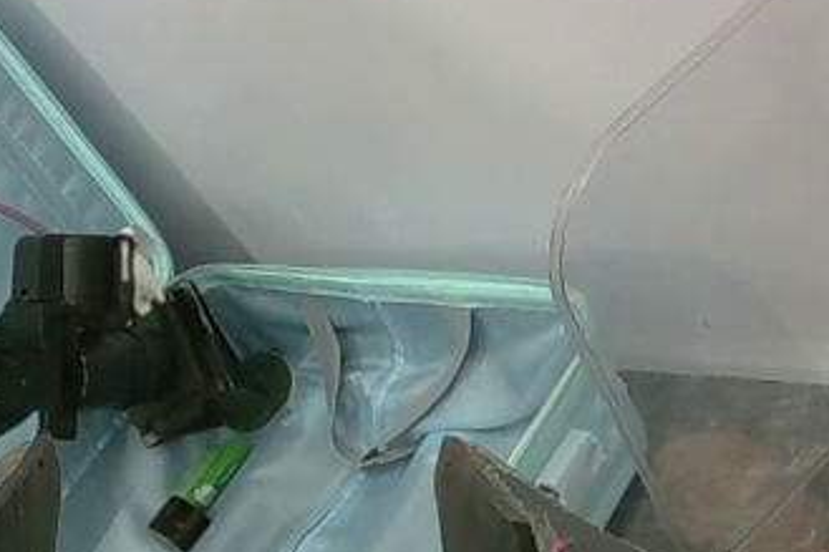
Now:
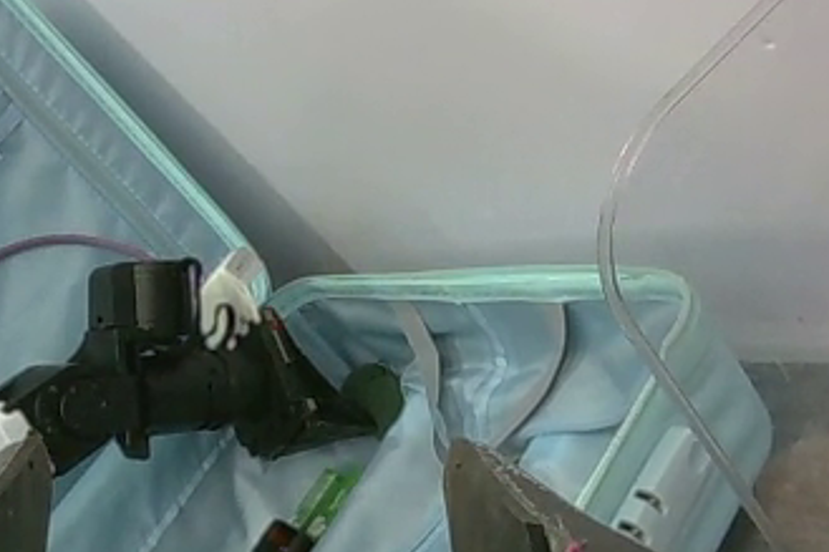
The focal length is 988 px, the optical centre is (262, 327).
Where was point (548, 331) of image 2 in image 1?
[451, 333]
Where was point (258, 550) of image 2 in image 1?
[154, 525]
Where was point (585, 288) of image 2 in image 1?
[492, 297]
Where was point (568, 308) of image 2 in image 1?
[474, 314]
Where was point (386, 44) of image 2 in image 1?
[310, 44]
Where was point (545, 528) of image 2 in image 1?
on the gripper
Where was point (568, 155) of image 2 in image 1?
[474, 164]
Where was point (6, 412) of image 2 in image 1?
out of view
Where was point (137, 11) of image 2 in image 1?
out of view
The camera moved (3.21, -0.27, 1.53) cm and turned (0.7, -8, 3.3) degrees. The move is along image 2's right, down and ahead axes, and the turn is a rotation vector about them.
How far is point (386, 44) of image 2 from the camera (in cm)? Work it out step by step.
Same point in image 1: (310, 44)
Lens distortion: small
Without the rotation = (310, 44) rotated by (-0.7, 8, -3.3) degrees = (433, 46)
Disparity in x = 433 - 386 = 47 px
Pixels from centre = 433 - 262 = 171 px
Depth = (focal length × move right - pixels from centre × move ahead) / disparity = (988 × 3.21 - 171 × 1.53) / 47 = (3171.48 - 261.63) / 47 = 2909.85 / 47 = 61.9 cm
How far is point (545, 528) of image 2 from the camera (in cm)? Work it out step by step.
Same point in image 1: it moves with the camera, so can't triangulate
Depth by eye ≈ 10.5 cm
